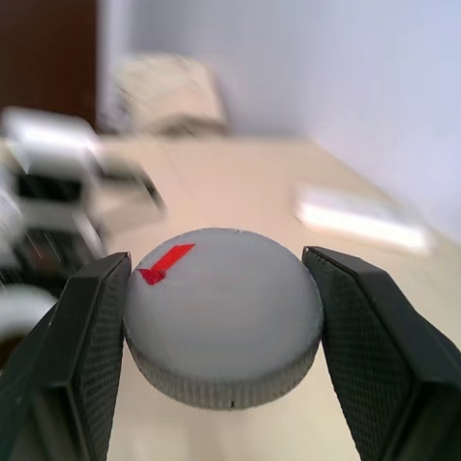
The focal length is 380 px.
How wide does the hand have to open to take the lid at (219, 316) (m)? I'd put it at 0.044 meters.
